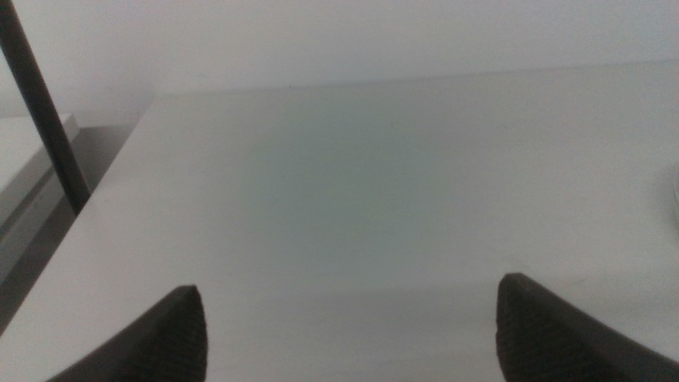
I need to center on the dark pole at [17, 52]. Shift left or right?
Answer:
left
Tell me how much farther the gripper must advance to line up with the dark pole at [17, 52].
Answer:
0.276 m
